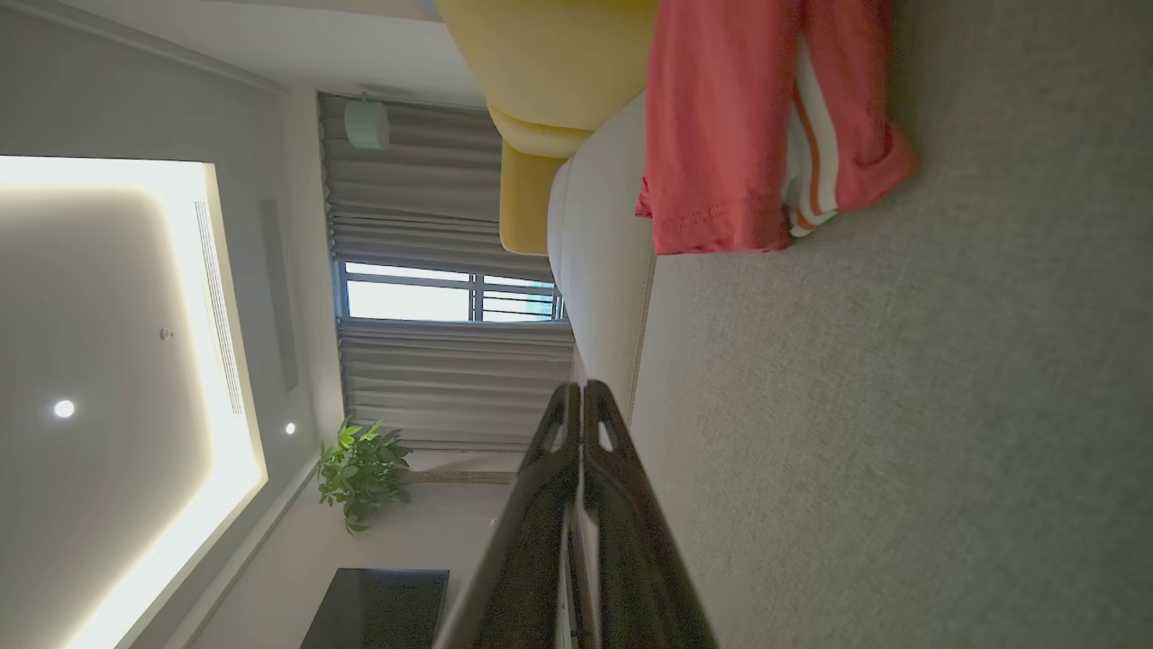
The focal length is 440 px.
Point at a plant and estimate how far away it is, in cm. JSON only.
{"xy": [362, 465], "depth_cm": 326.6}
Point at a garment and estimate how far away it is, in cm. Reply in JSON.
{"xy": [767, 66], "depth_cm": 14.4}
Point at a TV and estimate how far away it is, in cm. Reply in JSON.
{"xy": [382, 605], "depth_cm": 258.1}
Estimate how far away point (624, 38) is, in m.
0.533
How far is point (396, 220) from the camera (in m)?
3.514
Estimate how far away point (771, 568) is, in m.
0.186
